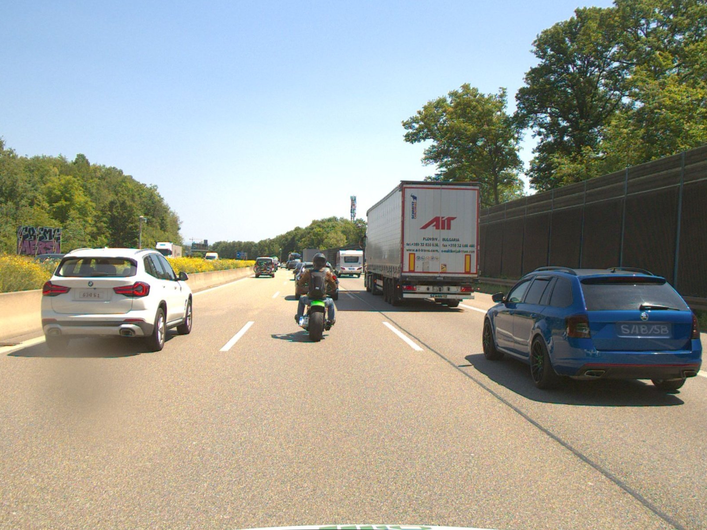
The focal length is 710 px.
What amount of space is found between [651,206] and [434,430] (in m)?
21.1

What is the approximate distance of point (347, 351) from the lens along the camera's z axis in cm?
1239

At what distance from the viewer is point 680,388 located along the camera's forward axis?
861cm

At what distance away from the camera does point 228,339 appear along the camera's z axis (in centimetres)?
1413

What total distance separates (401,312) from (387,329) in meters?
6.07

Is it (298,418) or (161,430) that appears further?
(298,418)

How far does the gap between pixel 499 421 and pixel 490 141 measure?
6983 cm

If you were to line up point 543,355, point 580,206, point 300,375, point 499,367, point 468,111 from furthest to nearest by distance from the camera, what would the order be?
1. point 468,111
2. point 580,206
3. point 499,367
4. point 300,375
5. point 543,355

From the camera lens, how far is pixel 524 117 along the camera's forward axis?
239 ft

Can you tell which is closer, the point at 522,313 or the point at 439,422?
the point at 439,422

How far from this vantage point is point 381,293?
110ft

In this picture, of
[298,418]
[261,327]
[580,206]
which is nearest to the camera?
[298,418]

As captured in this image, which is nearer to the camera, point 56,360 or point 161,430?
point 161,430

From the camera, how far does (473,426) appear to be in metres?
6.69

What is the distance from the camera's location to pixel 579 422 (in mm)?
6988

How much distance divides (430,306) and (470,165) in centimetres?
5295

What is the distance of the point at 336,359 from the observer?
1132 centimetres

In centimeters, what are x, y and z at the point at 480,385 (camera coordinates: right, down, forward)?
(162, 147, 921)

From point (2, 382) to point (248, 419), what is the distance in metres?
3.84

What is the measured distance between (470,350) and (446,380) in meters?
3.59

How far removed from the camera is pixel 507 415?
728 centimetres

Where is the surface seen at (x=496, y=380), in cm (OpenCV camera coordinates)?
(188, 145, 947)

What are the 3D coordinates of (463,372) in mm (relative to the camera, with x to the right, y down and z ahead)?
(1538, 1440, 10025)
